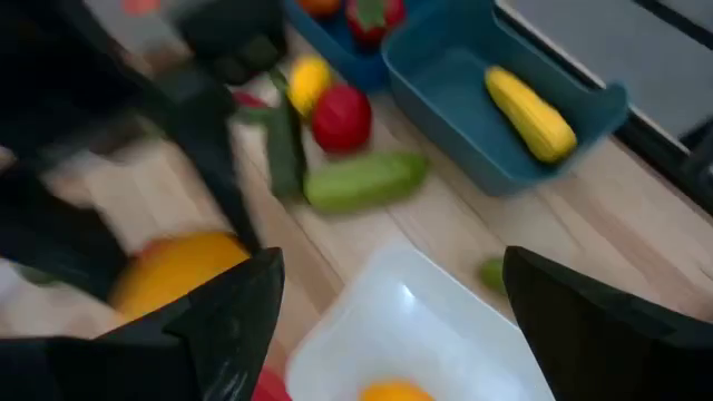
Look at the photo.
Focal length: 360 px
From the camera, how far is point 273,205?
Approx. 38.6 centimeters
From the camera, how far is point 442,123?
Approx. 32.5 centimeters
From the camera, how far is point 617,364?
Approx. 6.5 centimeters
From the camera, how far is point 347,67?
Approx. 38.6 centimeters
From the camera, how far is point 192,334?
Approx. 6.0 centimeters
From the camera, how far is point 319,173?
Approx. 35.6 centimeters
